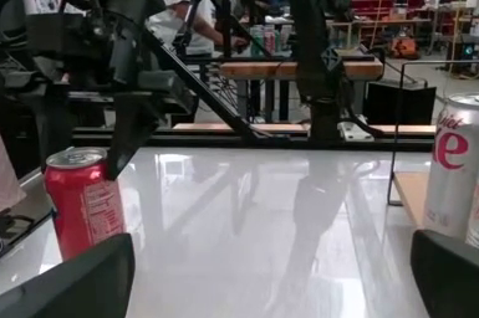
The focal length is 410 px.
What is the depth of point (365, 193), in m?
0.570
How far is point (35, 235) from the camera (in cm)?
48.9
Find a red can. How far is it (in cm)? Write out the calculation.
Location: (87, 196)
Edges: (55, 207), (120, 192)
Apparent size = sqrt((120 - 55)^2 + (207 - 192)^2) = 67 px
Real size ≈ 5.6 cm
Distance from the camera = focal length * real size / apparent size = 410 * 5.6 / 67 = 34.3 cm
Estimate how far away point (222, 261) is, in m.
0.424
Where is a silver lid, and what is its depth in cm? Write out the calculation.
Location: (76, 158)
Edges: (46, 162), (106, 153)
Apparent size = sqrt((106 - 46)^2 + (162 - 153)^2) = 61 px
Real size ≈ 5.3 cm
Distance from the camera = focal length * real size / apparent size = 410 * 5.3 / 61 = 35.6 cm
